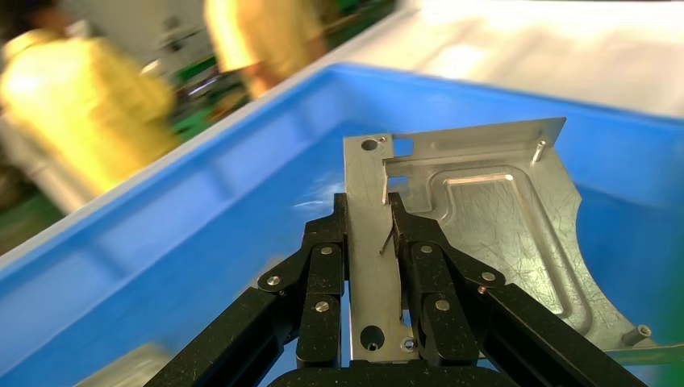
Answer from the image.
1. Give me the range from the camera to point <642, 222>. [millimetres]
approximately 253 mm
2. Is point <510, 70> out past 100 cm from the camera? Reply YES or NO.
NO
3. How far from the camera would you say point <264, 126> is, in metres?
approximately 0.372 m
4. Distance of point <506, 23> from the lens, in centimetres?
approximately 59.5 cm
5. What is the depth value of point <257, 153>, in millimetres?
approximately 375 mm
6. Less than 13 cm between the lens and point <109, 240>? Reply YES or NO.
NO
